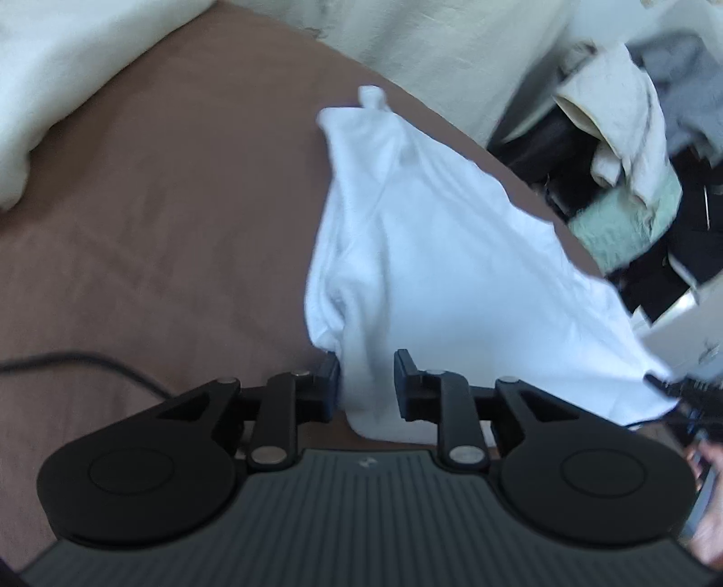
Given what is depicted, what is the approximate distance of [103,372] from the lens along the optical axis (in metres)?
0.099

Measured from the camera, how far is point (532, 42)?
21.97 inches

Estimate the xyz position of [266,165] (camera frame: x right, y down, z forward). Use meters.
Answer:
(-0.066, -0.080, 0.206)

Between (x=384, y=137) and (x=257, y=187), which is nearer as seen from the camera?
(x=257, y=187)

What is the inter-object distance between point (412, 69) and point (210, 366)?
0.695 metres

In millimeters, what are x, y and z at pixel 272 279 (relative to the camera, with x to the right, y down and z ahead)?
(-48, -4, 168)

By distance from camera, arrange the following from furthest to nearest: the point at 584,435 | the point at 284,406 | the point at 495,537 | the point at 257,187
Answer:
the point at 257,187, the point at 284,406, the point at 584,435, the point at 495,537

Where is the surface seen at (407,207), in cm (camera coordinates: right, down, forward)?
(2.9, -5.5, 22.8)

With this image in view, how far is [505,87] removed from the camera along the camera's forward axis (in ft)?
2.092

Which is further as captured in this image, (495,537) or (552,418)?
(552,418)

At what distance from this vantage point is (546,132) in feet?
2.634

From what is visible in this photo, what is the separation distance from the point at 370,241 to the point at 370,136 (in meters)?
0.099

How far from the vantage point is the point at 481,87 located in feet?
2.082

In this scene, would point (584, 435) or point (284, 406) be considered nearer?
point (584, 435)

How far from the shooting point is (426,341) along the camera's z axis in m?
0.189

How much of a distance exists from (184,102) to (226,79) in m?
0.060

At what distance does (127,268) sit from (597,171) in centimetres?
105.9

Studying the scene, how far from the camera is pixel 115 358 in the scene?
10.4 centimetres

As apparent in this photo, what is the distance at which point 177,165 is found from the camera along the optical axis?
0.163 metres

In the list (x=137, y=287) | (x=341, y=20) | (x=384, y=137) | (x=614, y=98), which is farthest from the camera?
(x=614, y=98)

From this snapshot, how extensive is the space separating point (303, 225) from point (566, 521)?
0.190 meters

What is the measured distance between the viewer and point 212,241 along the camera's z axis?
15.7cm

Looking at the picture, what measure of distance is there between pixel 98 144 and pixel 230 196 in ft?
0.302
